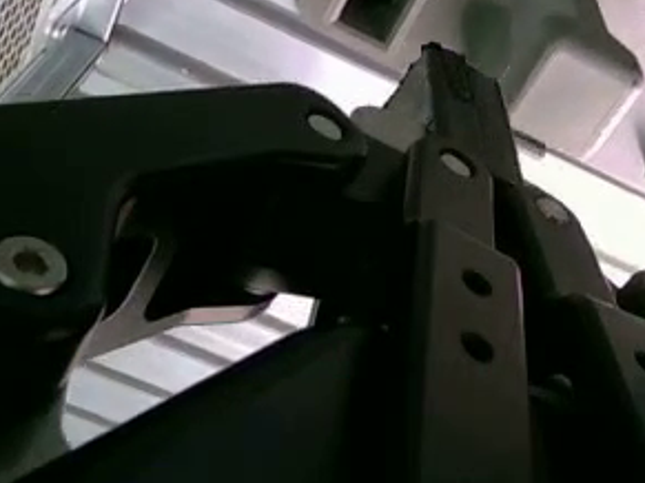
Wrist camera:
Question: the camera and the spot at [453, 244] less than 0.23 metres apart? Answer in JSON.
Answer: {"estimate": true}

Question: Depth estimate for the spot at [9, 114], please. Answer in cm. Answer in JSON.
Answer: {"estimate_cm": 9.4}

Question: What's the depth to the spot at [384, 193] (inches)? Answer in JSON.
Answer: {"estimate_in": 4.6}

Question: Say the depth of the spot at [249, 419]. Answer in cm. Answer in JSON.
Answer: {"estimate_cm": 7.8}

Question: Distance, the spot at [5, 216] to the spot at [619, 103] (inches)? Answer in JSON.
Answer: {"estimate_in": 6.6}

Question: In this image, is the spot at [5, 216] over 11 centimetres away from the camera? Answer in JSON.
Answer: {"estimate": false}

